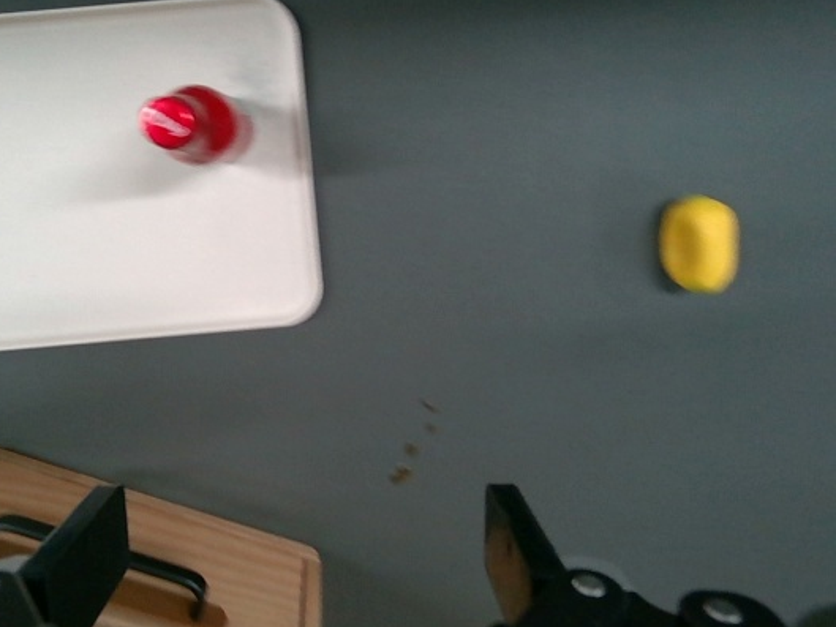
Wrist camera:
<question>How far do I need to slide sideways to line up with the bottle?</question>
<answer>left 7.5 cm</answer>
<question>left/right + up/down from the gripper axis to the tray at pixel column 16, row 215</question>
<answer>left 25.7 cm, up 6.8 cm</answer>
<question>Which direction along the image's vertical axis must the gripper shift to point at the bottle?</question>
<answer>up</answer>
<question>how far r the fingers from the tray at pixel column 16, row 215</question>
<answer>44.5 cm</answer>
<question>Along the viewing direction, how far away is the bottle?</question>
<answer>35.7 cm</answer>
